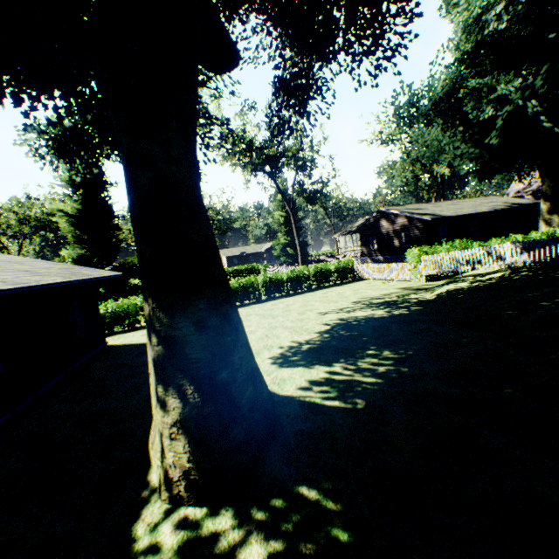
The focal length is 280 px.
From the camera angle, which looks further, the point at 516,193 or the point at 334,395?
the point at 516,193

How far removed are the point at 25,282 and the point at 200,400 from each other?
6.97m

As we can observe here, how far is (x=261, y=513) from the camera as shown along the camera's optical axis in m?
3.83

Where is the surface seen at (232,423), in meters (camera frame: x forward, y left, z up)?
(4.52, 0.76, -2.33)

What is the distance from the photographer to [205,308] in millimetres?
4762

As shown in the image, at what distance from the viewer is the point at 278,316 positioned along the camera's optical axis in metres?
15.3

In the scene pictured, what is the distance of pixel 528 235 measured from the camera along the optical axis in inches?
859

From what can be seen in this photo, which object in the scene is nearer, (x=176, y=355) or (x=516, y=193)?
(x=176, y=355)

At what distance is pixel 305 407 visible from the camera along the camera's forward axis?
6203 millimetres

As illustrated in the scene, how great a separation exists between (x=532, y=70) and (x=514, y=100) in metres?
4.58

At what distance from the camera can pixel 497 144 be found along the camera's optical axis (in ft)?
74.4

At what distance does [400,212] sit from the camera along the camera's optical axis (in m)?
30.0

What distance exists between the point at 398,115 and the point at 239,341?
2867 centimetres

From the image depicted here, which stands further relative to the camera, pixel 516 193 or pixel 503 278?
pixel 516 193

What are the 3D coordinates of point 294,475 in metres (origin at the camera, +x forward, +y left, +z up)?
(4.38, -0.24, -3.07)

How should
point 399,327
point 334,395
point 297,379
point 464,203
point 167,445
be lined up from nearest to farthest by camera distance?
point 167,445 → point 334,395 → point 297,379 → point 399,327 → point 464,203

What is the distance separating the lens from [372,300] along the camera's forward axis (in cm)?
1588

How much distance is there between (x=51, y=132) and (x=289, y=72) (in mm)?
11391

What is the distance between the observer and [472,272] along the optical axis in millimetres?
17047

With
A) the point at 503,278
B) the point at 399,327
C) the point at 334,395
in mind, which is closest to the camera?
the point at 334,395

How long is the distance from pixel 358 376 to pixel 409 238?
2687 centimetres

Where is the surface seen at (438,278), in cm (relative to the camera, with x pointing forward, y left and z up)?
(1936, -1104, 9)

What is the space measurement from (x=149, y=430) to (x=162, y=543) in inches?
117
